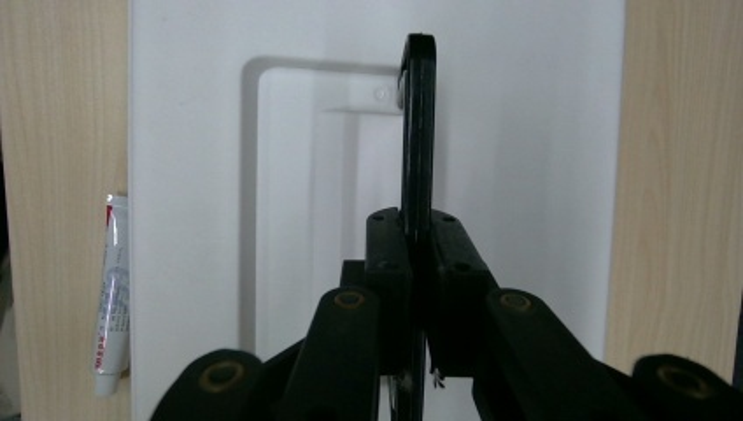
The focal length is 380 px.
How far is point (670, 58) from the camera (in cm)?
31.8
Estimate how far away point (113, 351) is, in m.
0.251
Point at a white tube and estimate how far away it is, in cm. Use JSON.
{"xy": [113, 327], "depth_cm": 25.0}
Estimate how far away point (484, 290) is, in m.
0.077
